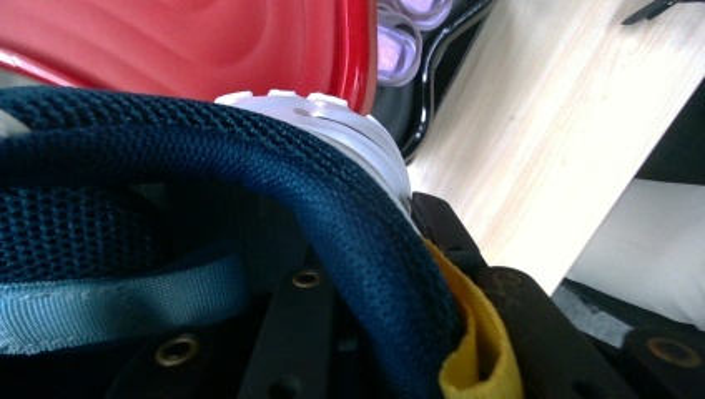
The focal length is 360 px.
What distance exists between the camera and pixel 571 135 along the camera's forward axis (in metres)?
0.427

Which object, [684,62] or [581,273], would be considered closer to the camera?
[684,62]

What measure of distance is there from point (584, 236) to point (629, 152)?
10.9 cm

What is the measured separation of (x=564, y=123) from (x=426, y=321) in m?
0.448

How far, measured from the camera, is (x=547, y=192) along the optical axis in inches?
17.42

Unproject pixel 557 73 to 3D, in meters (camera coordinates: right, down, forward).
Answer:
(0.242, -0.149, 0.423)

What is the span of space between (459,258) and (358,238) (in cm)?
3.0

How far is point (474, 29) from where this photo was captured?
440 millimetres

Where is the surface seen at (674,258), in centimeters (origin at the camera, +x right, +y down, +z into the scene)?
(42.1, 7.7, 46.9)

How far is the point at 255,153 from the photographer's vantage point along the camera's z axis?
2.86 inches

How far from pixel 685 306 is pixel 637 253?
90 millimetres

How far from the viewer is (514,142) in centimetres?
44.8

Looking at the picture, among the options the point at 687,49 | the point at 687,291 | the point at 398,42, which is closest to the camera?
the point at 398,42

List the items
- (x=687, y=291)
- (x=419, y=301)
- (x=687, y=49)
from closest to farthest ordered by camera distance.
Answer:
(x=419, y=301)
(x=687, y=49)
(x=687, y=291)

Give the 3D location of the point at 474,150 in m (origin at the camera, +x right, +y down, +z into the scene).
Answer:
(0.157, -0.064, 0.465)

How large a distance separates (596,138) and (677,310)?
278 mm

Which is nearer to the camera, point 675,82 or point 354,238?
point 354,238

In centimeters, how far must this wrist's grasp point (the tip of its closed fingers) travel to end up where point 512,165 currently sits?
39.2

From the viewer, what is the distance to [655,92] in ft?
1.294

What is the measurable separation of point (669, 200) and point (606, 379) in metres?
0.601

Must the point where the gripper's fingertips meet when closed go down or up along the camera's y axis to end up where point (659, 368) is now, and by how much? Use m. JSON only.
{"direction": "down", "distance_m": 0.018}

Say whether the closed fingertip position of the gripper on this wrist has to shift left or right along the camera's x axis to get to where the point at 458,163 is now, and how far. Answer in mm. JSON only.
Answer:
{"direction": "right", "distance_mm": 128}

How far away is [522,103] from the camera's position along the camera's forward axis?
0.440 meters

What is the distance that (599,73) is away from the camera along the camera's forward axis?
1.343 ft

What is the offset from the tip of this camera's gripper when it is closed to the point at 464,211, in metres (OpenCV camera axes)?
(0.139, 0.009, 0.366)

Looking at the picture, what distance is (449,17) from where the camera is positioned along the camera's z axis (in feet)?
1.147

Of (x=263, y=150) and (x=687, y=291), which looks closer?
(x=263, y=150)
